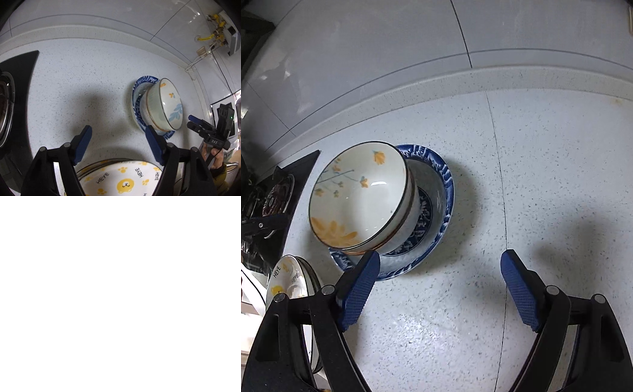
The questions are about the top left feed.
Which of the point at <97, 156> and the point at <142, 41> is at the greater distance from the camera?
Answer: point at <142, 41>
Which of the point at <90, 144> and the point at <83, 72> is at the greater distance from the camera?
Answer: point at <83, 72>
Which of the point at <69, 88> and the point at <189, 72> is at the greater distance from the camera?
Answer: point at <189, 72>
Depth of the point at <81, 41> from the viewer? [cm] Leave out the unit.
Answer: 23.3
